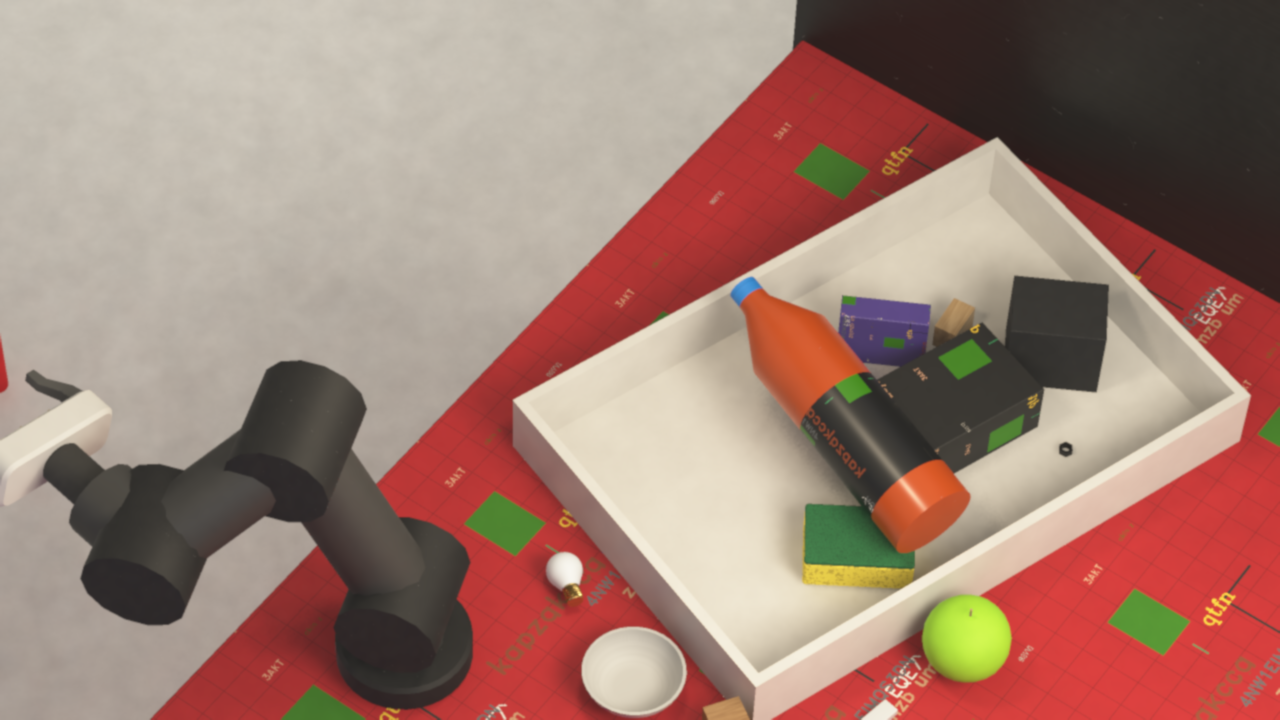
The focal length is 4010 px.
The camera is separated from the bowl @ (633,672) by 3.8 meters.
Measured in 3D, the distance from the bowl @ (633,672) to the bulb @ (566,576) is 0.1 meters.
The camera's distance to the bulb @ (566,576) comes out to 3.8 meters.
The camera is separated from the box @ (884,329) by 4.0 meters.
In this image, the depth of the point at (942,577) is roughly 3.8 meters.
From where the picture was taken, the point at (333,367) is about 4.8 meters away.
Measured in 3D, the distance from the point at (729,465) to the box @ (884,329) is 0.2 meters.
The point at (973,262) lies at a distance from the point at (333,367) of about 1.0 meters.
